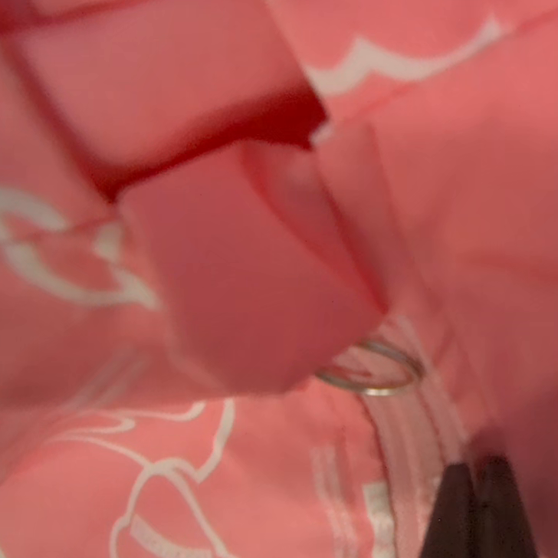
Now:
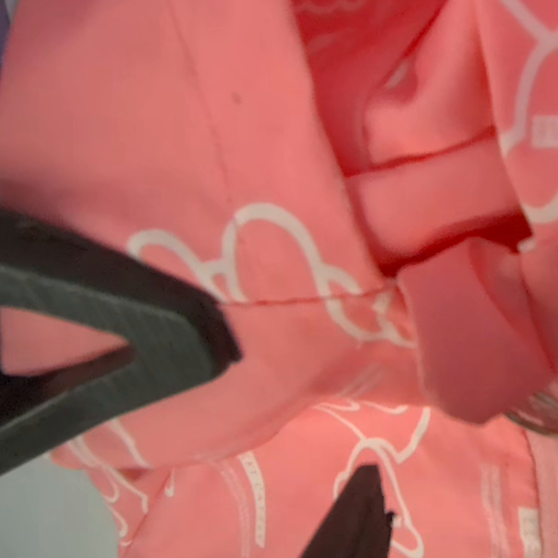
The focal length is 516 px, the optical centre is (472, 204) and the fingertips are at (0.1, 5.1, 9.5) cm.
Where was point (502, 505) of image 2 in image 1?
[342, 489]
